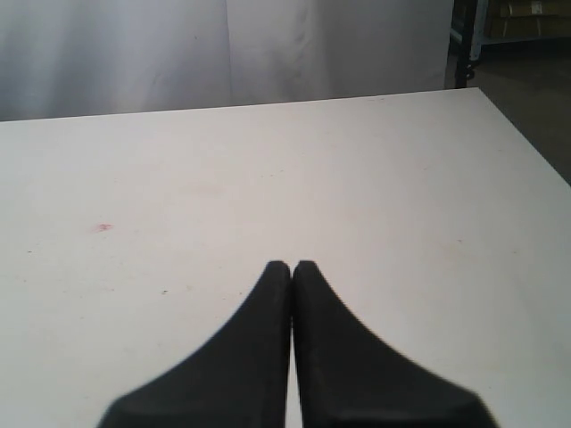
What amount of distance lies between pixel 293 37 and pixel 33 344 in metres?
0.605

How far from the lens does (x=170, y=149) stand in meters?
0.582

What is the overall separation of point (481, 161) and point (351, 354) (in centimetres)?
48.6

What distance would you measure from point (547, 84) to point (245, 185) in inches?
84.27

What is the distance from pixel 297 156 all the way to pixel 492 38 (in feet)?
7.344

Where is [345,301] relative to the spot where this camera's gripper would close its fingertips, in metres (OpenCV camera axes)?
(0.047, 0.050, 0.227)

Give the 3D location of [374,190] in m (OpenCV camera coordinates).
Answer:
(0.096, -0.006, 0.471)

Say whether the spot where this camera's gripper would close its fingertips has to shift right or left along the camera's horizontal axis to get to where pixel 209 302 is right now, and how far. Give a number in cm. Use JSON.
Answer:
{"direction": "left", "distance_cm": 6.2}

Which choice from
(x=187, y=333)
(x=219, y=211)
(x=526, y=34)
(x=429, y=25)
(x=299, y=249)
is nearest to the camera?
(x=187, y=333)

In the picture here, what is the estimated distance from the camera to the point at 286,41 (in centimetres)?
75.8

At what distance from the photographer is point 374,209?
444mm

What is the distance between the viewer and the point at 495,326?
1.050ft

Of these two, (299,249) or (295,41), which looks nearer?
(299,249)

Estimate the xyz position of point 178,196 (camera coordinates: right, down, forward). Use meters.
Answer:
(-0.117, 0.000, 0.487)

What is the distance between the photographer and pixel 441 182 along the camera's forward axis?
0.475 meters

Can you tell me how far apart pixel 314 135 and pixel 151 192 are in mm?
225

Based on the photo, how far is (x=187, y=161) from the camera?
1.803 ft

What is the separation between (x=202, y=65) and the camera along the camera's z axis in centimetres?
77.5

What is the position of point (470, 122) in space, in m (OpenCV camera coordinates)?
(0.246, -0.097, 0.585)

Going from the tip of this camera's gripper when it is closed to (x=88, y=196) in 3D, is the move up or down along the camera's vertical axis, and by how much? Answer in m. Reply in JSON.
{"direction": "up", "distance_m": 0.033}

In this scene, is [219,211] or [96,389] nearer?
[96,389]

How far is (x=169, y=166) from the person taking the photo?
1.784ft

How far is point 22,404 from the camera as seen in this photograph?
295mm

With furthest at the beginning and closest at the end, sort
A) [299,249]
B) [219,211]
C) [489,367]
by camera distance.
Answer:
[219,211], [299,249], [489,367]

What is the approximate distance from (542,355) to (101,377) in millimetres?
301

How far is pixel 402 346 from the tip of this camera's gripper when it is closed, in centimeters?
22.0

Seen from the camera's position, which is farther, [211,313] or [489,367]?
[211,313]
